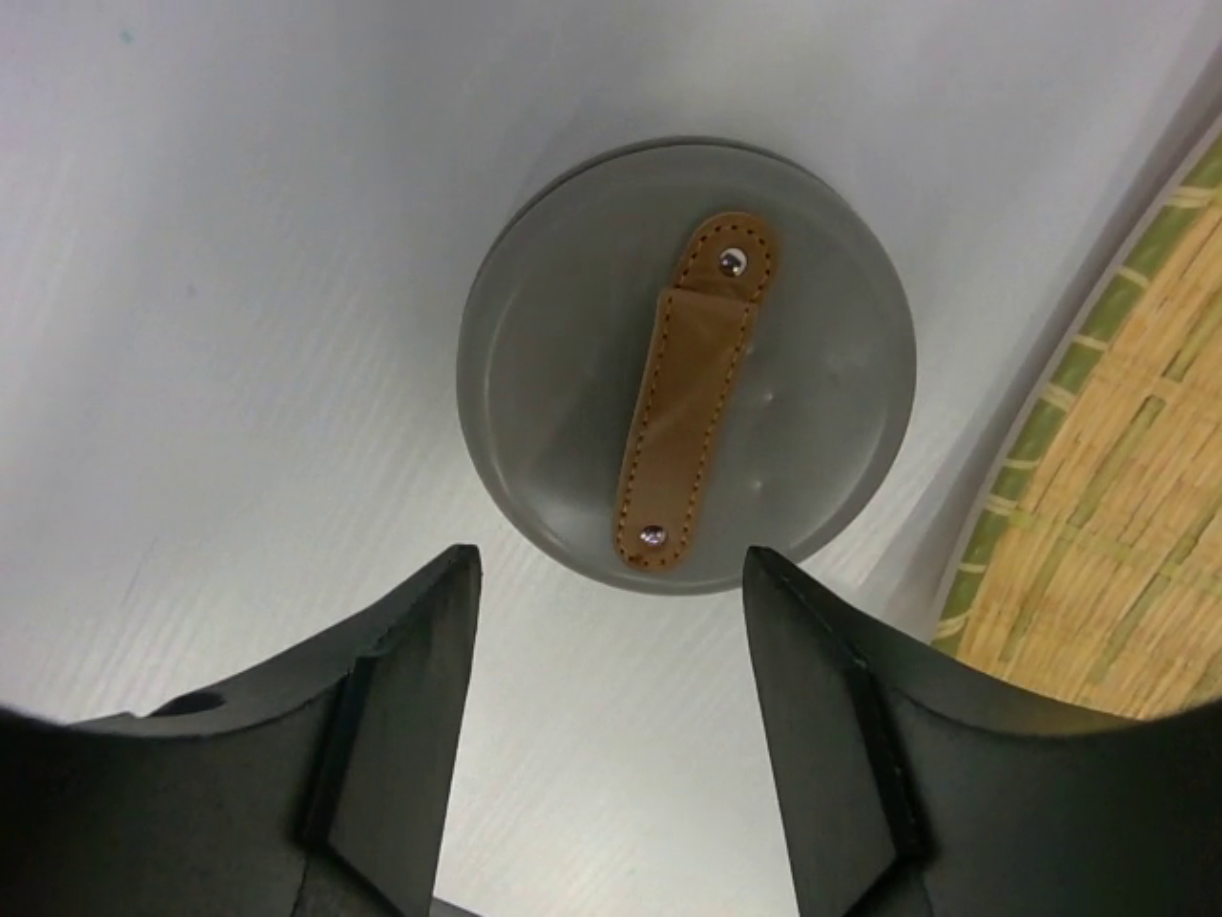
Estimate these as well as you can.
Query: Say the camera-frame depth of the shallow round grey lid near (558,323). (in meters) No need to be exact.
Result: 0.16 meters
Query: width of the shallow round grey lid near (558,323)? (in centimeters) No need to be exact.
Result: 10 centimeters
